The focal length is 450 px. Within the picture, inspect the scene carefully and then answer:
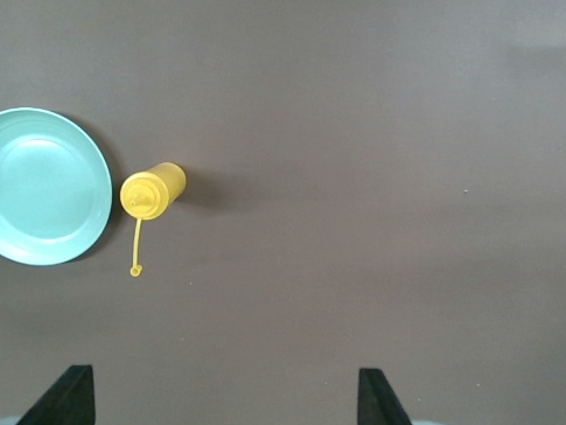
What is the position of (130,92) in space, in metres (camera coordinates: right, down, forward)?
(-0.191, -0.149, 0.553)

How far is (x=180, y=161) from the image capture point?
571 mm

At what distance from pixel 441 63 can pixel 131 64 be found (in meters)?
0.382

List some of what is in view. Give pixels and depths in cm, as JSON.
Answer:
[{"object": "mint-green plate", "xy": [34, 186], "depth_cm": 56.6}]

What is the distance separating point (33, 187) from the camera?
0.566m

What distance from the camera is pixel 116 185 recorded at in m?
0.574

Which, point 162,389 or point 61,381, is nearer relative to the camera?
point 61,381

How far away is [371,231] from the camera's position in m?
0.601

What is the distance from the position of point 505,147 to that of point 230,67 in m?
0.363

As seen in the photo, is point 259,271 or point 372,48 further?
point 259,271

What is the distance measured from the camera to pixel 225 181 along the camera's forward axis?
1.898ft

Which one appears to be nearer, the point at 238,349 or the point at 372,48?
the point at 372,48

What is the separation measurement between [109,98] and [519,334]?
2.082 ft

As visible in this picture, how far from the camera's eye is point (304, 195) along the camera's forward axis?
0.587m

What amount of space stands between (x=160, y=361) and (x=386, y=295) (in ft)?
1.075

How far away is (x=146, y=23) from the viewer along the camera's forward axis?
0.538 m

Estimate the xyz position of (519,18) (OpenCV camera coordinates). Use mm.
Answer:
(286, -235, 556)

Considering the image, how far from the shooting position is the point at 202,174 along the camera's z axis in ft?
1.890
